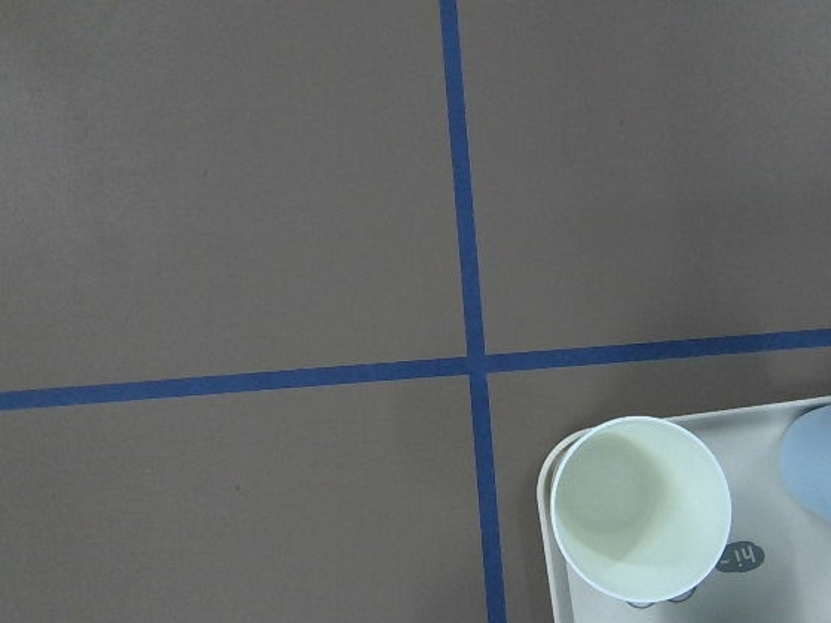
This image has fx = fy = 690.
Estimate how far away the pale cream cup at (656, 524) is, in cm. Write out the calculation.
Actual size ≈ 9.5 cm
Edges: (577, 444), (707, 575)
Apparent size = √((707 − 577)² + (575 − 444)²) = 185 px
Depth = focal length × actual size ÷ apparent size = 690 × 9.5 ÷ 185 = 35.4 cm
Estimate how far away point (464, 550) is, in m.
0.37
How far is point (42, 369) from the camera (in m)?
0.38
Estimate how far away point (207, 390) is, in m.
0.37
